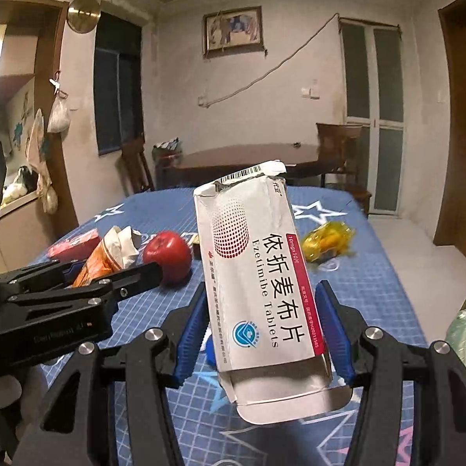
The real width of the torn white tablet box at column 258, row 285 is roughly five centimetres.
